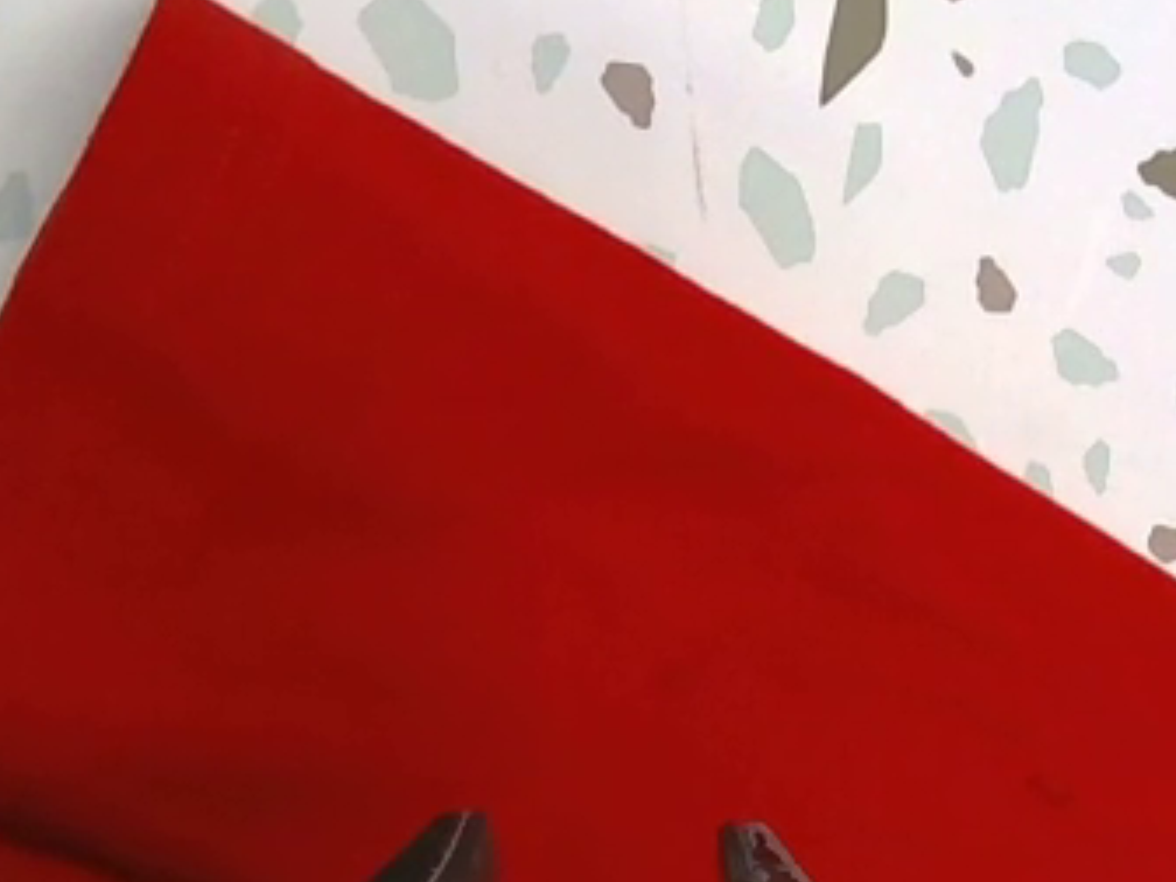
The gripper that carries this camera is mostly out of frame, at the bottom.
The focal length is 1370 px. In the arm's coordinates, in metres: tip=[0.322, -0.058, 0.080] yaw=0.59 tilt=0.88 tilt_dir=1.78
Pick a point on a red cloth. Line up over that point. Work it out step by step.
Red cloth: pixel (355, 502)
Spot straight below the gripper: (433, 757)
Error right in the image ~ -0.013 m
Error up in the image ~ 0.039 m
Image right, in the arm's axes = (cos(yaw), sin(yaw)) = (cos(0.59), sin(0.59)) = (0.831, 0.556)
Image up, in the arm's axes = (-sin(yaw), cos(yaw)) = (-0.556, 0.831)
Move = error right * image right + error up * image up = -0.013 * (0.831, 0.556) + 0.039 * (-0.556, 0.831) = (-0.032, 0.025) m
Goal = tip + move = (0.322, -0.058) + (-0.032, 0.025) = (0.290, -0.033) m
Length of the move = sqrt((-0.032)**2 + 0.025**2) = 0.041 m
Already lined up (within 0.02 m)? 0.041 >= 0.02, so no
